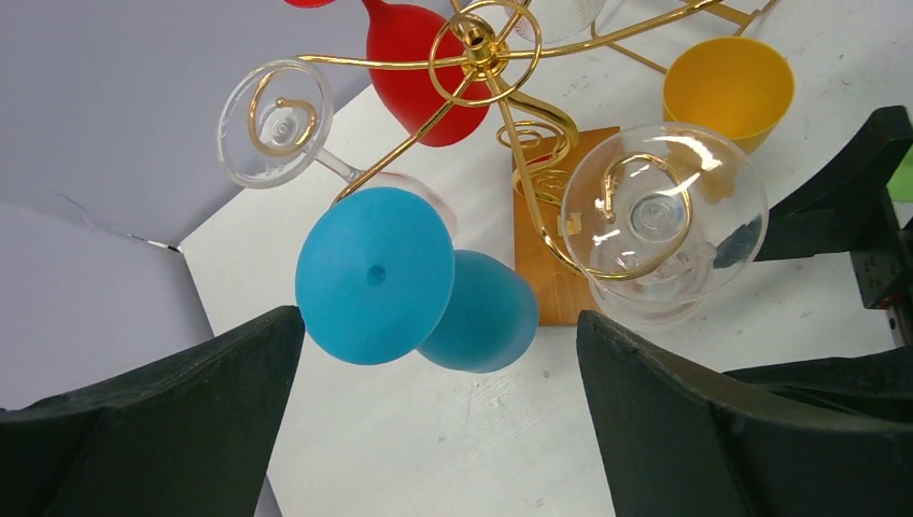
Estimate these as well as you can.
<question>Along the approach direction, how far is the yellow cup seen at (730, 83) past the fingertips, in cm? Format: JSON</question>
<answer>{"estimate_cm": 26.1}</answer>
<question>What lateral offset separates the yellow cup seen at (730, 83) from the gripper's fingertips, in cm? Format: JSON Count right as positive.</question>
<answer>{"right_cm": 22.0}</answer>
